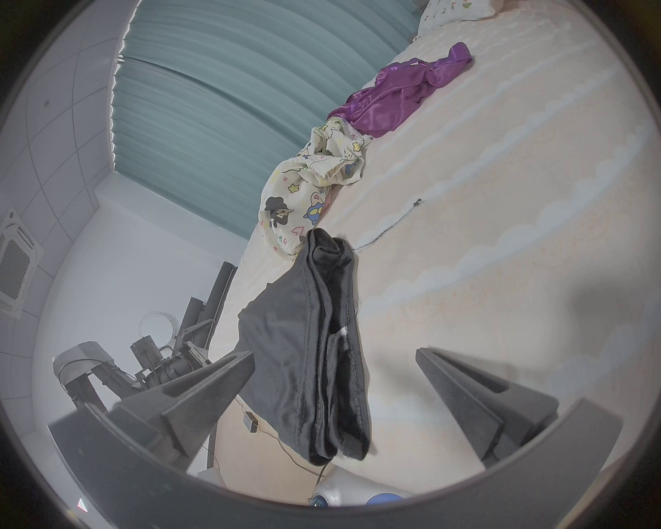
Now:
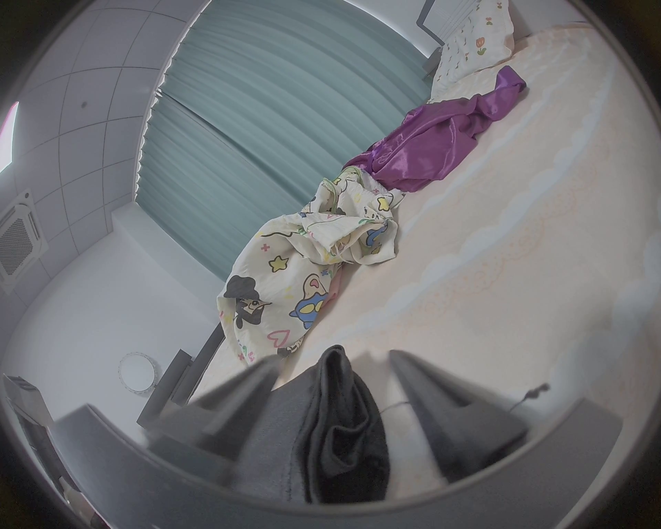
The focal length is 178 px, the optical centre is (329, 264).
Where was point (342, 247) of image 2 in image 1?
[331, 175]
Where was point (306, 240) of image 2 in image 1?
[309, 173]
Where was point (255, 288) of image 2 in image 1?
[284, 202]
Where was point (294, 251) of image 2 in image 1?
[302, 180]
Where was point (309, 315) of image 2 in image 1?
[314, 215]
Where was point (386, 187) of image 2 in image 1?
[361, 133]
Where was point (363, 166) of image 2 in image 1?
[344, 116]
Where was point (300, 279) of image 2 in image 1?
[308, 195]
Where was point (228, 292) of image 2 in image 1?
[267, 207]
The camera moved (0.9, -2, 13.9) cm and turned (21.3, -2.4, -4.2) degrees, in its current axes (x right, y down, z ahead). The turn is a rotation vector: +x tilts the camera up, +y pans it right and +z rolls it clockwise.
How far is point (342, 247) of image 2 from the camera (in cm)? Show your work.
In image 1: (331, 175)
Lens distortion: small
With the camera's turn undone = (331, 175) rotated by (-21.3, 2.4, 4.2) degrees = (342, 248)
Disparity in y = 248 - 247 = 1 px, too small to triangulate
Depth ≈ 15.2 cm
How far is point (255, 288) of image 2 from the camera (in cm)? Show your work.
In image 1: (284, 202)
Lens distortion: small
With the camera's turn undone = (284, 202) rotated by (-21.3, 2.4, 4.2) degrees = (296, 268)
Disparity in x = 296 - 255 = 41 px
Pixels from centre = 296 - 329 = -33 px
Depth = (focal length × move right - pixels from centre × move ahead) / disparity = (178 × 0.9 - (-33) × 13.9) / 41 = (160.2 - (-458.7)) / 41 = 618.9 / 41 = 15.1 cm
